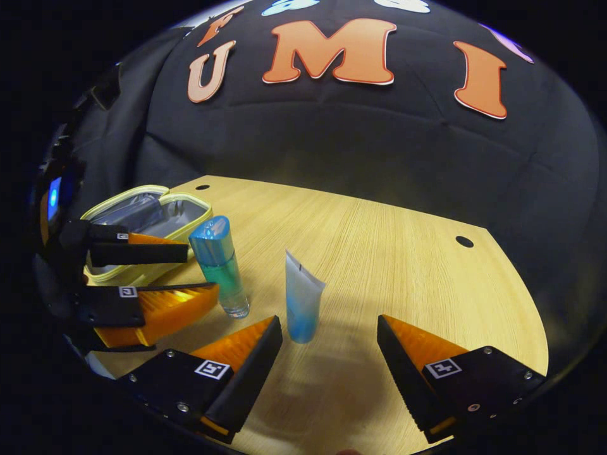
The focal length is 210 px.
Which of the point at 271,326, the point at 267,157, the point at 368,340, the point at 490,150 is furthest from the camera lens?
the point at 267,157

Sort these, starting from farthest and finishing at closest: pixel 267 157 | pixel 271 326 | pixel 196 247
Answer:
pixel 267 157 → pixel 196 247 → pixel 271 326

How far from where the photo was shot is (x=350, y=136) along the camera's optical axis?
1.500 ft

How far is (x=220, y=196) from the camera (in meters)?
0.564

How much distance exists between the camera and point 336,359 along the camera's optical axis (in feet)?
0.594

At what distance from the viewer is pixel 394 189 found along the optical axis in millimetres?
508

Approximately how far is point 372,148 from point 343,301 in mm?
413

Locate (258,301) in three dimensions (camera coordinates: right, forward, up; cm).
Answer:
(-6.4, 25.8, -11.4)

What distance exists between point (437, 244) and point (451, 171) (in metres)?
0.223

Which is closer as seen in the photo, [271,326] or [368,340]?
[271,326]

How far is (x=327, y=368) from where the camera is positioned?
0.558 ft

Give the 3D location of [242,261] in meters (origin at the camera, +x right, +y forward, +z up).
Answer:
(-0.104, 0.330, -0.064)

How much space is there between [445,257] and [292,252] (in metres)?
0.311

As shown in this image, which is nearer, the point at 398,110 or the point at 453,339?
the point at 453,339

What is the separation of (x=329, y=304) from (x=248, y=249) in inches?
7.22

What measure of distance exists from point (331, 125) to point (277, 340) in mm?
517

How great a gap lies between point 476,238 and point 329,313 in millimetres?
471

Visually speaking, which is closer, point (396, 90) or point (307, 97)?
point (396, 90)

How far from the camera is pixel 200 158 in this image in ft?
2.240

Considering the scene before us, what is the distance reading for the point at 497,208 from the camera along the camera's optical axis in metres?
0.380

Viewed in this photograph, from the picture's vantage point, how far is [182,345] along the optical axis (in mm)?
177

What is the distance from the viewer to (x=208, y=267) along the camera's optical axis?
172 mm

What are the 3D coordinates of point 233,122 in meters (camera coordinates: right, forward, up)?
(-0.233, 0.542, 0.376)
